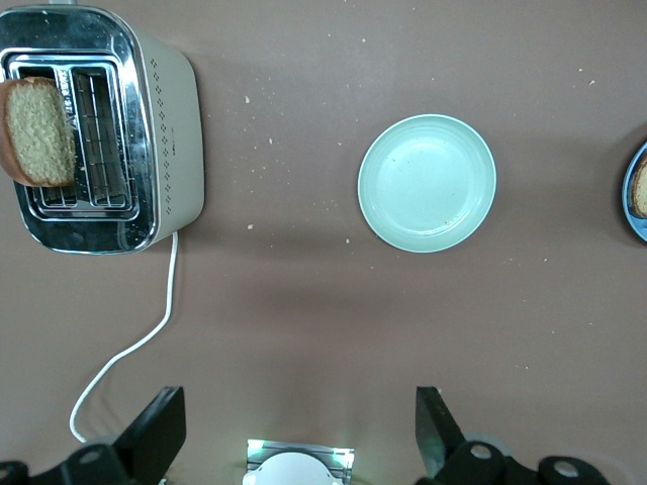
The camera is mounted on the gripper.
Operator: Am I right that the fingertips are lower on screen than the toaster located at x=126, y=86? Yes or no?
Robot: yes
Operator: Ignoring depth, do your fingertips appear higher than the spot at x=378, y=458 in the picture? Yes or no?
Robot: yes
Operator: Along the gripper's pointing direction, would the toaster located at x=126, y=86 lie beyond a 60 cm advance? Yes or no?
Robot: no
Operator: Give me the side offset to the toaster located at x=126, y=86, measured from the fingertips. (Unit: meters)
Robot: left by 0.19
